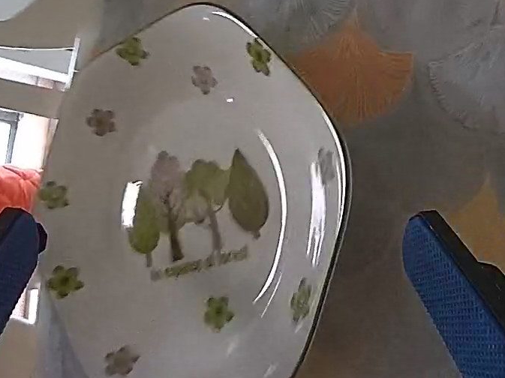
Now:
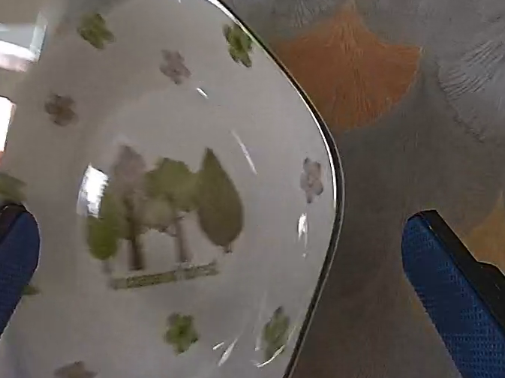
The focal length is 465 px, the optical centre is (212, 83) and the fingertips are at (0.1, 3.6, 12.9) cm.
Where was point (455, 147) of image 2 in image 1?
[445, 135]
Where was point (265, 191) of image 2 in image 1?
[286, 181]
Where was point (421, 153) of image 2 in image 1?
[417, 141]
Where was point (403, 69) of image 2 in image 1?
[399, 71]
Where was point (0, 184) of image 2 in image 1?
[49, 192]
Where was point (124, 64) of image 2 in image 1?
[158, 79]
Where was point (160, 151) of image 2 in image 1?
[194, 154]
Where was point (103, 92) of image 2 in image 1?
[140, 105]
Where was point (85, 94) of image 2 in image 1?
[123, 107]
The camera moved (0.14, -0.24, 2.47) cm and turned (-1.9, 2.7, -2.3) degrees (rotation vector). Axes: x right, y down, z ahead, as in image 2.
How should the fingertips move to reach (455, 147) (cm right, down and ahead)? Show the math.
Match in image 1: (445, 135)
Lens distortion: noticeable, but triangulation still works here
Corrected for the turn = (445, 135) rotated by (1.9, -2.7, 2.3) degrees = (416, 127)
Disparity in x = 416 - 455 = -39 px
Pixels from centre = 416 - 212 = 204 px
Depth = (focal length * move right - pixels from centre * move ahead) / disparity = (465 * 0.14 - 204 * 2.47) / (-39) = (65.1 - 503.88) / (-39) = -438.78 / (-39) = 11.3 cm
Right of the camera ≈ 6.6 cm
Down from the camera ≈ 1.7 cm
Offset = (right, down, depth) - fingertips = (6.6, 1.7, 11.3) - (0.1, 3.6, 12.9) = (6.5, -1.9, -1.6) cm
Between the fingers? no
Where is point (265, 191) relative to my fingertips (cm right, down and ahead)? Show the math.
Match in image 1: (286, 181)
Lens distortion: small
Corrected for the turn = (286, 181) rotated by (1.9, -2.7, 2.3) degrees = (260, 167)
Disparity in y = 167 - 191 = -24 px
Pixels from centre = 167 - 83 = 84 px
Depth = (focal length * move down - pixels from centre * move ahead) / disparity = (465 * (-0.24) - 84 * 2.47) / (-24) = (-111.6 - 207.48) / (-24) = -319.08 / (-24) = 13.3 cm
Right of the camera = (x - centre x) * depth / focal length = (265 - 212) * 13.3 / 465 = 1.5 cm
Down from the camera = (y - centre y) * depth / focal length = (191 - 83) * 13.3 / 465 = 3.1 cm
Offset = (right, down, depth) - fingertips = (1.5, 3.1, 13.3) - (0.1, 3.6, 12.9) = (1.4, -0.5, 0.4) cm
Between the fingers? yes
